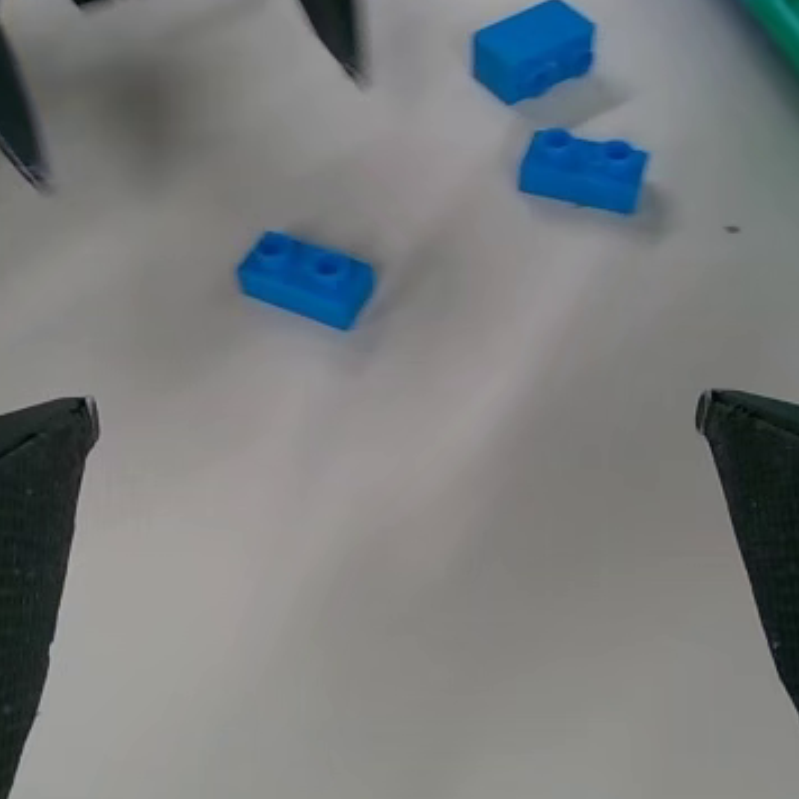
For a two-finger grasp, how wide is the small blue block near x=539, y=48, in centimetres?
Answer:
Side to side, the width of the small blue block near x=539, y=48 is about 2.3 centimetres.
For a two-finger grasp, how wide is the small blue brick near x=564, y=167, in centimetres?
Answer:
Side to side, the width of the small blue brick near x=564, y=167 is about 1.6 centimetres.
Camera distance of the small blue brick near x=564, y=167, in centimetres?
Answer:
Seen from the camera, the small blue brick near x=564, y=167 lies at a depth of 23.4 centimetres.
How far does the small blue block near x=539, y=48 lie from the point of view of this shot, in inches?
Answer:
The z-distance from the camera to the small blue block near x=539, y=48 is 10.1 inches.
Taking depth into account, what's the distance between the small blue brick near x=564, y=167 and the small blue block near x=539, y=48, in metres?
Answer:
The Euclidean distance from the small blue brick near x=564, y=167 to the small blue block near x=539, y=48 measures 0.045 metres.
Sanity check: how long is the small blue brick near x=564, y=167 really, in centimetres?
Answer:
At its longest, the small blue brick near x=564, y=167 measures roughly 3.1 centimetres.
